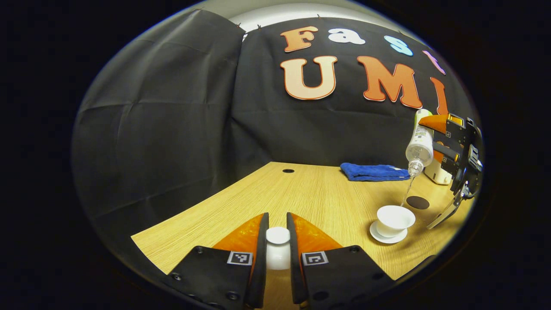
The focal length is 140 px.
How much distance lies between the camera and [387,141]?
0.536 metres

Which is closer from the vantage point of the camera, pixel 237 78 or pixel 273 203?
pixel 273 203

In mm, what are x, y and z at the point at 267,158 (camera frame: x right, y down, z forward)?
(-52, 9, 856)

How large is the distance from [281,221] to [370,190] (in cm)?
35.3

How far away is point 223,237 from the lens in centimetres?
20.6

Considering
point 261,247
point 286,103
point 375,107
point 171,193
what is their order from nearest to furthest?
point 261,247, point 171,193, point 375,107, point 286,103

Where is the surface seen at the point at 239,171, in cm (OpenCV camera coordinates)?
(-24.6, 11.2, 90.3)

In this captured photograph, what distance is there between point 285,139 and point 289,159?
131 millimetres

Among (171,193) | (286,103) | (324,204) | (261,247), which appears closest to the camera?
(261,247)

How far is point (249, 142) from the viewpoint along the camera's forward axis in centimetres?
83.5

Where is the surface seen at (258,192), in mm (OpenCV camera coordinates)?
(-58, 133, 439)

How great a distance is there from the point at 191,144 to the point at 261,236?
55.1 centimetres

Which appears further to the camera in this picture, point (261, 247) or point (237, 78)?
point (237, 78)

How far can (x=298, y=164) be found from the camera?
0.793 meters

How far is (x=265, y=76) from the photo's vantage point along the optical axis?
706 millimetres

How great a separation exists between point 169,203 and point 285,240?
57.2cm

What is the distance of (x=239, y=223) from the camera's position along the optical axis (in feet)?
0.848

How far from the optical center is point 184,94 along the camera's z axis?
0.423m

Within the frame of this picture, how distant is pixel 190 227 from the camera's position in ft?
0.691

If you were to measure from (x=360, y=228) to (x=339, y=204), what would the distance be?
0.123 metres

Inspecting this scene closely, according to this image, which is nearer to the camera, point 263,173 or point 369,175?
point 369,175

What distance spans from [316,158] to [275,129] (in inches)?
11.80

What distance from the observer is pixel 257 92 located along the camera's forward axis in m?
0.740
